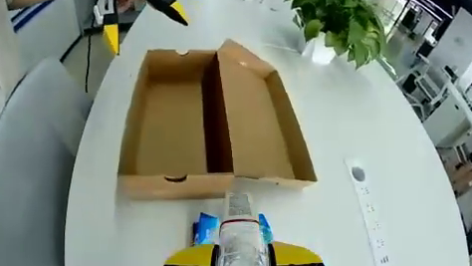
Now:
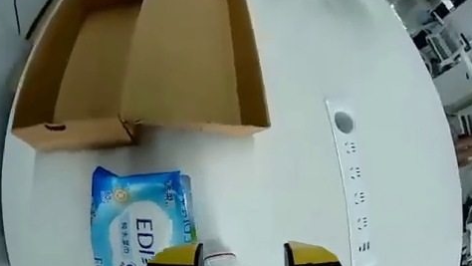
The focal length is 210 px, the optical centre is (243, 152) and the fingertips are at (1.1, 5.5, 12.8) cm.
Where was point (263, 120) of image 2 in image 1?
[312, 176]
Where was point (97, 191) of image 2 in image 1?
[202, 230]
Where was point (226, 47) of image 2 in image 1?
[274, 122]
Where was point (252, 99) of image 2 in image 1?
[300, 160]
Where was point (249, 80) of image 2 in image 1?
[296, 146]
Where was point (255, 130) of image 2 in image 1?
[308, 184]
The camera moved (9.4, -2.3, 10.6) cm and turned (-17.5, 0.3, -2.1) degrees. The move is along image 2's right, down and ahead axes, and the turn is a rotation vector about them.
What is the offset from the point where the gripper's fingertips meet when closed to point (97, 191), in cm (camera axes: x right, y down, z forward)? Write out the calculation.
Same point in image 1: (202, 230)
Lens distortion: too large to triangulate
Depth by eye ≈ 17.9 cm
Right of the camera ≈ -15.4 cm
Down from the camera ≈ 4.1 cm
Offset = (right, down, depth) - fingertips = (-15.4, 4.1, 17.9) - (1.1, 5.5, 12.8) = (-16.5, -1.4, 5.1) cm
Is that point where the fingertips would close? no
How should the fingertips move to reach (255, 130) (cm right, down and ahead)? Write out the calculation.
Same point in image 1: (308, 184)
Lens distortion: small
With the camera's turn undone = (308, 184) rotated by (17.5, -0.3, 2.1) degrees = (307, 122)
Shift in x = 307 - 255 = 52 px
Pixels from centre = 307 - 243 = 64 px
Depth = (focal length · move right - pixels from centre · move ahead) / shift = (210 · 9.4 - 64 · 10.6) / 52 = (1974 - 678.4) / 52 = 1295.6 / 52 = 24.9 cm
Right of the camera = (x - centre x) · depth / focal length = (255 - 243) · 24.9 / 210 = 1.4 cm
Down from the camera = (y - centre y) · depth / focal length = (130 - 152) · 24.9 / 210 = -2.6 cm
Offset = (right, down, depth) - fingertips = (1.4, -2.6, 24.9) - (1.1, 5.5, 12.8) = (0.3, -8.1, 12.1) cm
Is that point where the fingertips would close? no
